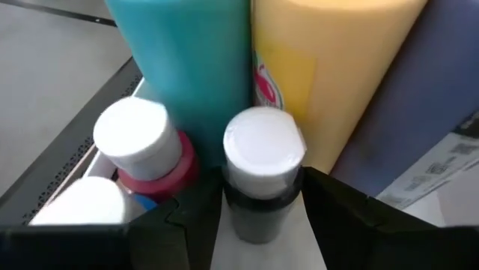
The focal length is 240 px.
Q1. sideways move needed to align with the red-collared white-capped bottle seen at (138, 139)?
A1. 4.3 cm to the left.

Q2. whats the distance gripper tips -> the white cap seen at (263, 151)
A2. About 3.7 cm.

